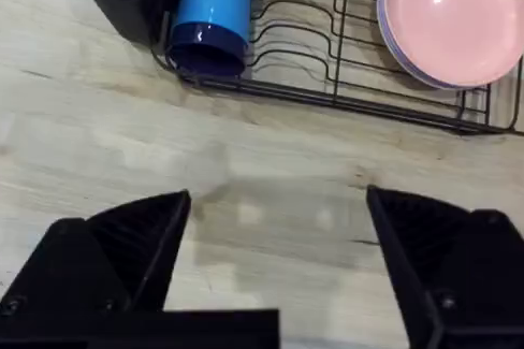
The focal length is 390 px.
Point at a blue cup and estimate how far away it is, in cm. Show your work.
Location: (209, 35)
Edges: (175, 21), (248, 27)
Size in the image = sqrt((248 - 175)^2 + (27 - 21)^2) = 73 px
Actual size: about 6.5 cm
Depth = focal length * actual size / size in the image = 390 * 6.5 / 73 = 34.7 cm
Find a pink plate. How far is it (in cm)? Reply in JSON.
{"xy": [457, 17], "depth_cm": 44.0}
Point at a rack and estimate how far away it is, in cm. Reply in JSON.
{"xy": [322, 63], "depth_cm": 45.1}
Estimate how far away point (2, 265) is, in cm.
38.4
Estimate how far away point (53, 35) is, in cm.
41.1
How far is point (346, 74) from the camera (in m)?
0.454
